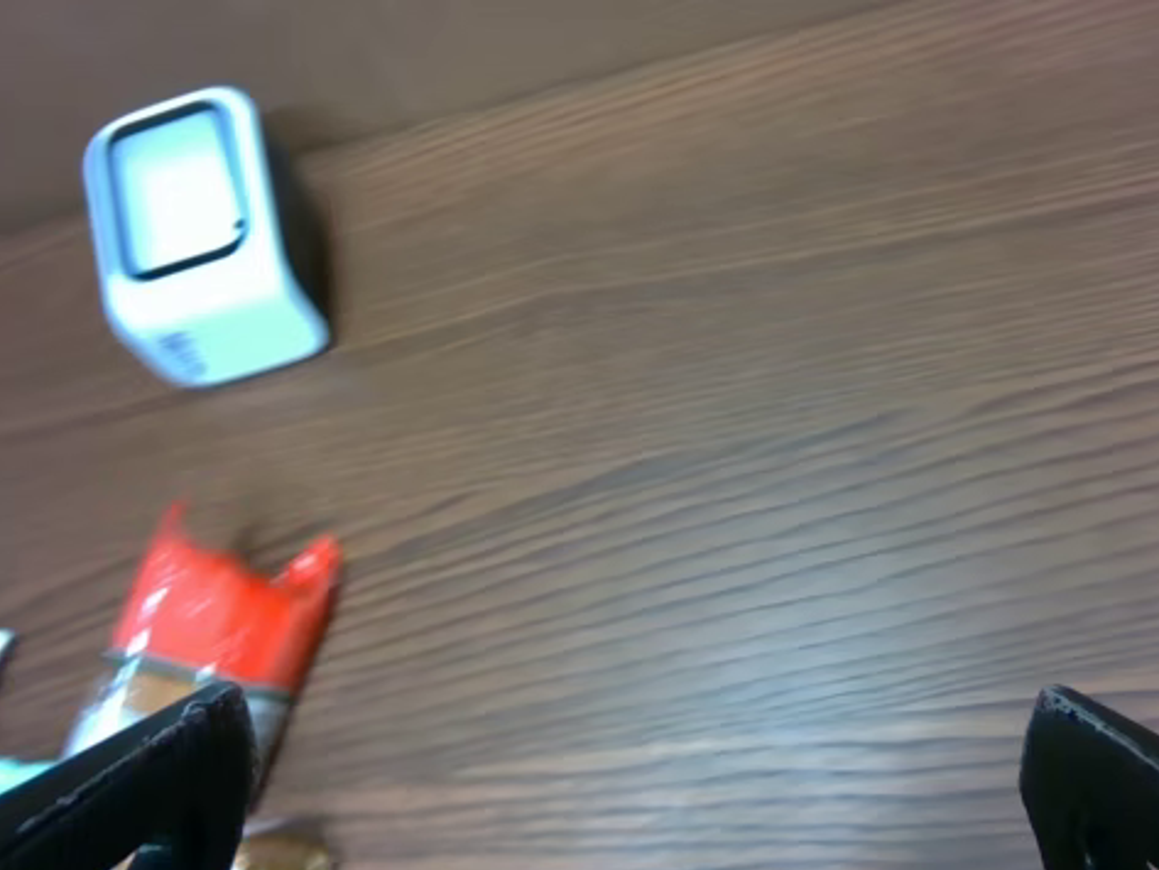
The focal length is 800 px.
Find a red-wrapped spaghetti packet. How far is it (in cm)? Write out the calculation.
Pixel: (219, 623)
Edge pixels: (124, 614), (298, 687)
Size in pixels = √((298 − 124)² + (687 − 614)²) = 189 px
Real size ≈ 7.3 cm
Depth = focal length × real size ÷ size in pixels = 800 × 7.3 ÷ 189 = 30.9 cm
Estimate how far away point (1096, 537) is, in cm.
30.4
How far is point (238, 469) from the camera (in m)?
0.40
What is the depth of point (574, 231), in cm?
42.8
